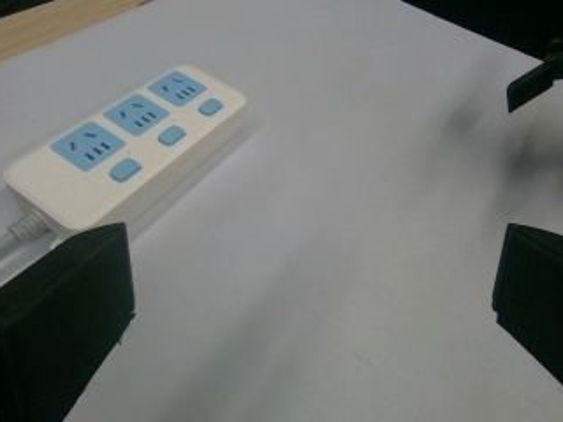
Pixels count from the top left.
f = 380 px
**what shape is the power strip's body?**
long rectangle with rounded corners

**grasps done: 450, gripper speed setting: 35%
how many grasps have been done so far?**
450 grasps have been done so far.

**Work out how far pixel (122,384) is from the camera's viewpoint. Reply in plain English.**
Maybe 7.7in.

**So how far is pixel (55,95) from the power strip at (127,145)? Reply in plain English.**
4.4in

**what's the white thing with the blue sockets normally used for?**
It's for plugging several electrical devices into one power outlet.

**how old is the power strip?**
can't tell from a photo

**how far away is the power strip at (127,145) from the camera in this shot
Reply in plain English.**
Looks like 9.9in.

